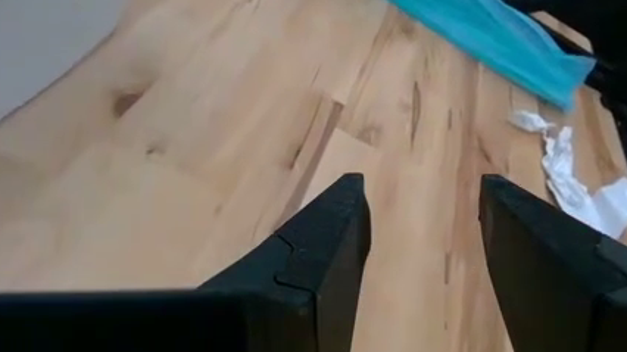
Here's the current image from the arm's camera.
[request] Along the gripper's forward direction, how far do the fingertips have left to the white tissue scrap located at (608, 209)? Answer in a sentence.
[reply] The gripper's remaining advance to be level with the white tissue scrap located at (608, 209) is 12.7 inches.
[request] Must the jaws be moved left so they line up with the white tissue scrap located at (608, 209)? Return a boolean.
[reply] false
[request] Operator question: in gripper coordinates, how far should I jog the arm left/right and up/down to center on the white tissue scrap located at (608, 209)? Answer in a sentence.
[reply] The alignment correction needed for the white tissue scrap located at (608, 209) in the gripper's own frame is 8.6 inches right and 7.9 inches down.
